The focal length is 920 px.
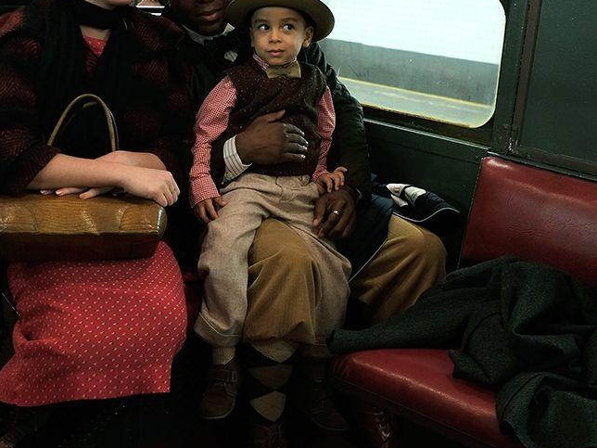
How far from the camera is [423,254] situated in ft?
9.36

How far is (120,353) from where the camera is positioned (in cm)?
230

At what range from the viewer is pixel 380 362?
2.33 metres

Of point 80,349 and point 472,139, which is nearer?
point 80,349

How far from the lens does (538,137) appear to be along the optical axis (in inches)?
115

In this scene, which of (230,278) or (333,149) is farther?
(333,149)

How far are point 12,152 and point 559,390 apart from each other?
4.78 feet

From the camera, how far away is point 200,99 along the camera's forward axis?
3.00 metres

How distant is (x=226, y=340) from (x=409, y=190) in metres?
0.94

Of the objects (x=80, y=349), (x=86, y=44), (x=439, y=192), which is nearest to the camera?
(x=80, y=349)

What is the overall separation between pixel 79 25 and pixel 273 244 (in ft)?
2.81

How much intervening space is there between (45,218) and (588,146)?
1600 millimetres

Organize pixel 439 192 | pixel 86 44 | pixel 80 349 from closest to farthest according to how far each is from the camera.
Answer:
pixel 80 349 < pixel 86 44 < pixel 439 192

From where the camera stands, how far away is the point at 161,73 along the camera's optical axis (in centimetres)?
278

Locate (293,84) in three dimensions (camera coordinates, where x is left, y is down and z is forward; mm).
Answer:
(17, -435, 2887)

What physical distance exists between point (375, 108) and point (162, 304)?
139cm

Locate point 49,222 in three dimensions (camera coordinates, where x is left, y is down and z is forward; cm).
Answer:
(62, 0, 226)

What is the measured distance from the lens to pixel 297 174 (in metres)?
2.87

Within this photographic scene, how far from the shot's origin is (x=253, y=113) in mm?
2859

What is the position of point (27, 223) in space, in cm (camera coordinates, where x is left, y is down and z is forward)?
(66, 0, 224)

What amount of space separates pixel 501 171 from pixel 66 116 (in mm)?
1276

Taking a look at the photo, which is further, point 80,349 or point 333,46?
point 333,46

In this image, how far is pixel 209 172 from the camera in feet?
9.26
